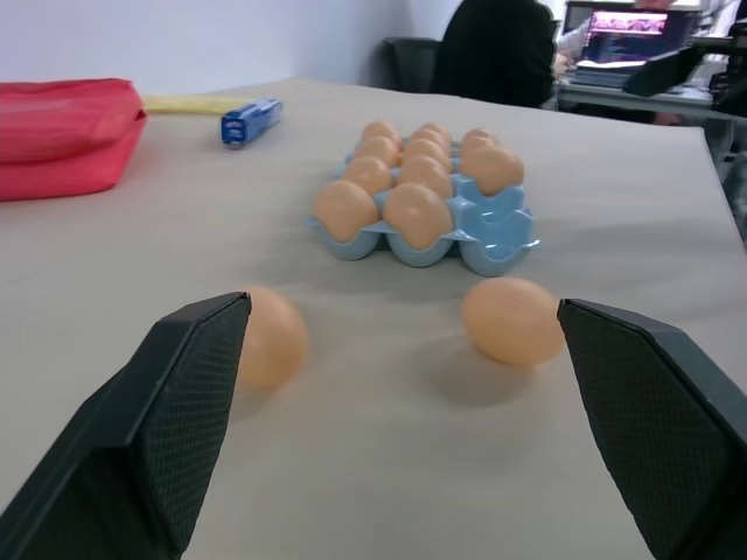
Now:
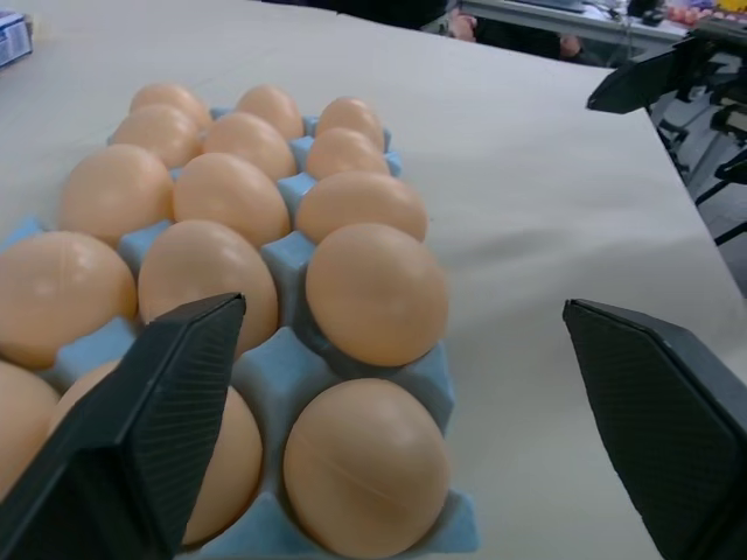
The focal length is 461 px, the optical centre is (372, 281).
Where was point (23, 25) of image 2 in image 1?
[280, 106]
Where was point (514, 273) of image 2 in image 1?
[597, 218]
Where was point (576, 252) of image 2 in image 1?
[640, 213]
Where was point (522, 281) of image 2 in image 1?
[602, 221]
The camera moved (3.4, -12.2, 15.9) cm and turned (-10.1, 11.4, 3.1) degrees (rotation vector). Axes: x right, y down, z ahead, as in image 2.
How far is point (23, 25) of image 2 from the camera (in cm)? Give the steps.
Same point in image 1: (280, 106)
Lens distortion: small
Corrected for the turn = (280, 106) rotated by (10.1, -11.4, -3.1) degrees = (152, -2)
Shift in x = 152 − 23 = 129 px
Pixels from centre = 152 − 372 = -220 px
Depth = (focal length × move right − pixels from centre × move ahead) ÷ shift = (461 × 3.4 − (-220) × 15.9) ÷ 129 = (1567.4 − (-3498)) ÷ 129 = 5065.4 ÷ 129 = 39.3 cm
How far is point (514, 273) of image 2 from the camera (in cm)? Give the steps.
Same point in image 1: (597, 218)
Lens distortion: small
Corrected for the turn = (597, 218) rotated by (10.1, -11.4, -3.1) degrees = (493, 130)
Shift in y = 130 − 273 = -143 px
Pixels from centre = 130 − 281 = -151 px
Depth = (focal length × move down − pixels from centre × move ahead) ÷ shift = (461 × (-12.2) − (-151) × 15.9) ÷ (-143) = (-5624.2 − (-2400.9)) ÷ (-143) = -3223.3 ÷ (-143) = 22.5 cm
